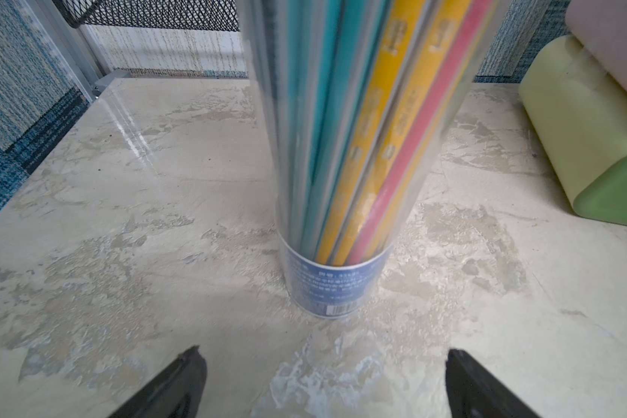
- From the camera, how far is the pencil tube at <403, 24> (metres)? No need to be exact. Return JSON.
- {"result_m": 0.05}
- Determine if the pencil tube at <403, 24> is positioned left of the end effector. Return JSON.
- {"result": false}
- Looking through the gripper camera, what's the vertical distance between the gripper's aim line and the pencil tube at <403, 24> (metres)? No need to be exact. Return JSON. Positive means up.
- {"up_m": 0.10}
